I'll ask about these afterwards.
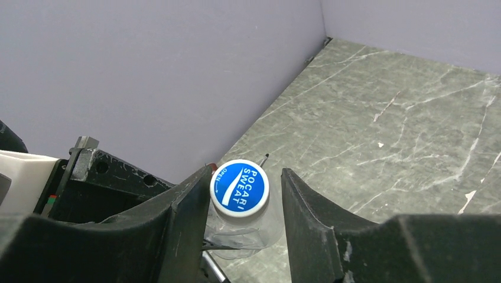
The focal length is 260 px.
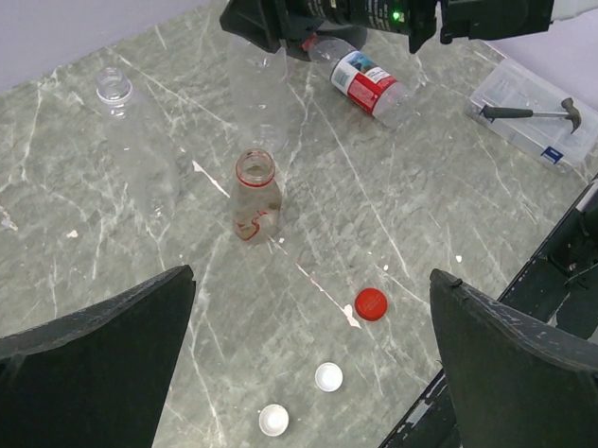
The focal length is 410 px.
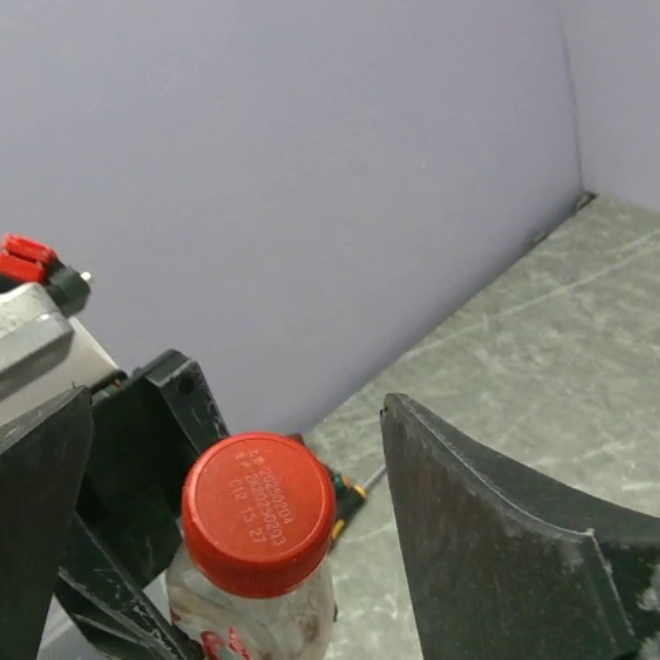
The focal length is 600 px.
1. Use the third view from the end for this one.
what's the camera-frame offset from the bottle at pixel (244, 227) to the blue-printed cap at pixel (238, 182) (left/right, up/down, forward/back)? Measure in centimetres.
left 0.2 centimetres, then up 2.2 centimetres, then back 0.2 centimetres
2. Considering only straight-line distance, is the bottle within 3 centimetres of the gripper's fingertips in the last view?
no
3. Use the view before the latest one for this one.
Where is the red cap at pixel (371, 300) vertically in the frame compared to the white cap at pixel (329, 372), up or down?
up
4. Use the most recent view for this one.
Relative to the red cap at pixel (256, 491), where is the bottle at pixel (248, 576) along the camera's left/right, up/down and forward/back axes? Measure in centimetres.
left 0.2 centimetres, then down 1.7 centimetres, then back 0.9 centimetres
